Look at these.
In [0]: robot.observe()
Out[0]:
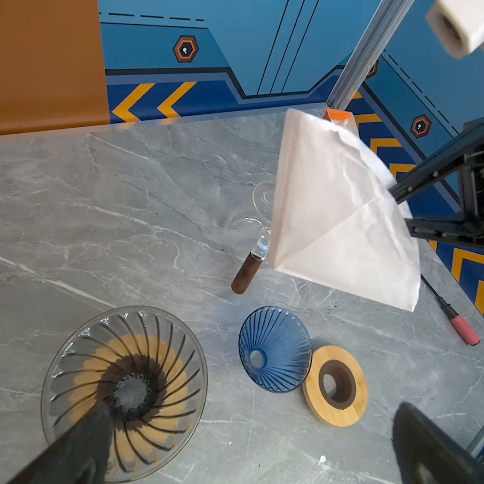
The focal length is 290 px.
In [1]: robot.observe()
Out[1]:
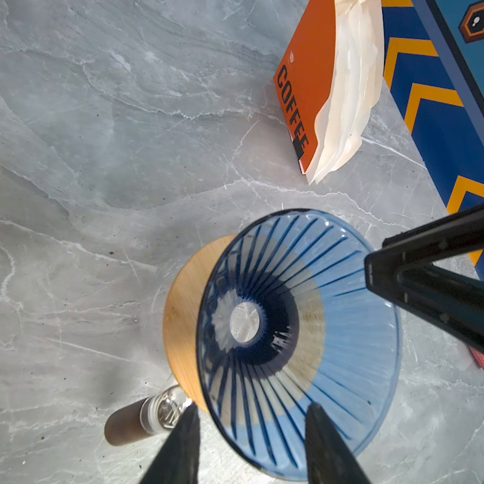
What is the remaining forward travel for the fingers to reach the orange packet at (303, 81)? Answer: About 29.8 cm.
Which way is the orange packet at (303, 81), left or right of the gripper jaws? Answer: Right.
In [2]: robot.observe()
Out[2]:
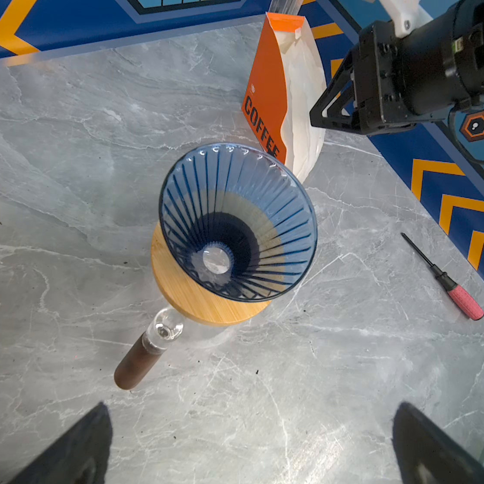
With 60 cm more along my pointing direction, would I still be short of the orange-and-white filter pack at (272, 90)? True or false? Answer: False.
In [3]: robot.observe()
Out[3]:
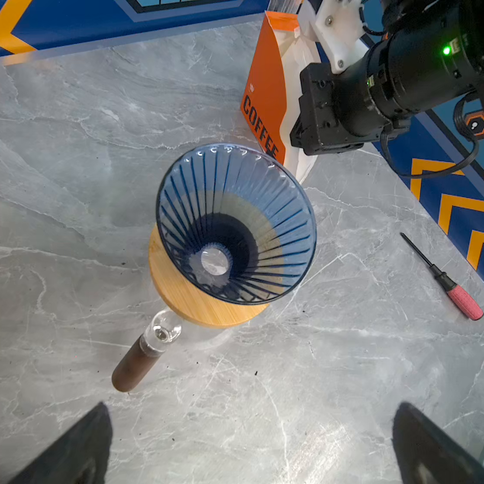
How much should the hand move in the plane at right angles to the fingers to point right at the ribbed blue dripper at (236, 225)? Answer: 1.1 cm left, 0.7 cm up.
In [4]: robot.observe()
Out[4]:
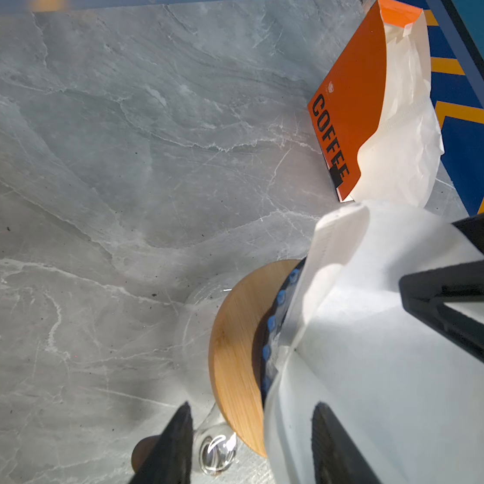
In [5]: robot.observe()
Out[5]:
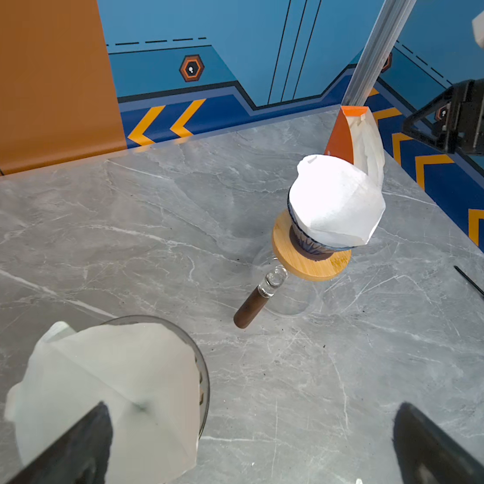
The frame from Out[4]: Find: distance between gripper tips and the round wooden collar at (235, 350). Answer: About 5.5 cm.
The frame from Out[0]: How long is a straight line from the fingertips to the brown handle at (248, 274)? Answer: About 30.5 cm.
